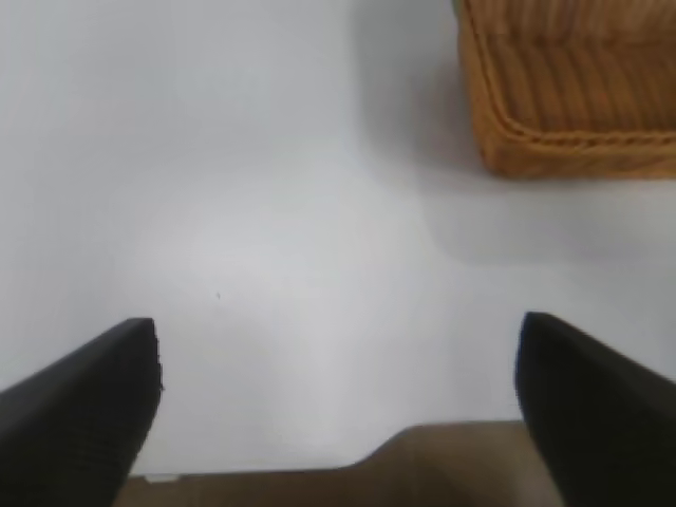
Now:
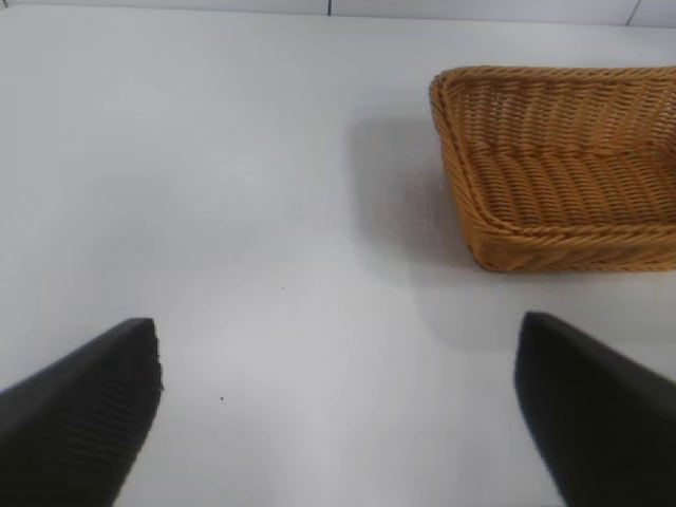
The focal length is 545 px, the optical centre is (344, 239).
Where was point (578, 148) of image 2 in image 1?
[608, 35]
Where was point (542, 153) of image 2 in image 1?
[568, 41]
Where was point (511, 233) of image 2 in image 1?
[531, 141]
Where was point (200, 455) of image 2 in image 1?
[198, 362]
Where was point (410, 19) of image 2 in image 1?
out of view
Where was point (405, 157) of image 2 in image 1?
[415, 45]
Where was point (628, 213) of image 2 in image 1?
[656, 114]
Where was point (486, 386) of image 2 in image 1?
[489, 297]
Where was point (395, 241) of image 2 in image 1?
[402, 142]
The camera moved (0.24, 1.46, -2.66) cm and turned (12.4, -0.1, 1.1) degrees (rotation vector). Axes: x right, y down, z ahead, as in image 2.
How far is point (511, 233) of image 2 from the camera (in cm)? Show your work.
Same point in image 1: (531, 141)
Lens distortion: small
With the camera's turn undone = (531, 141) rotated by (-12.4, 0.1, -1.1) degrees = (528, 256)
Parallax in y = 256 - 233 = 23 px
Pixels from centre = 256 - 239 = 17 px
Depth = (focal length · move down - pixels from centre · move ahead) / parallax = (545 · 1.46 - 17 · (-2.66)) / 23 = (795.7 - (-45.22)) / 23 = 840.92 / 23 = 36.6 cm
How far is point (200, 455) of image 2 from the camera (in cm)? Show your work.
Same point in image 1: (198, 362)
Lens distortion: small
With the camera's turn undone = (198, 362) rotated by (-12.4, 0.1, -1.1) degrees = (191, 498)
Parallax in y = 498 - 455 = 43 px
Pixels from centre = 498 - 239 = 259 px
Depth = (focal length · move down - pixels from centre · move ahead) / parallax = (545 · 1.46 - 259 · (-2.66)) / 43 = (795.7 - (-688.94)) / 43 = 1484.64 / 43 = 34.5 cm
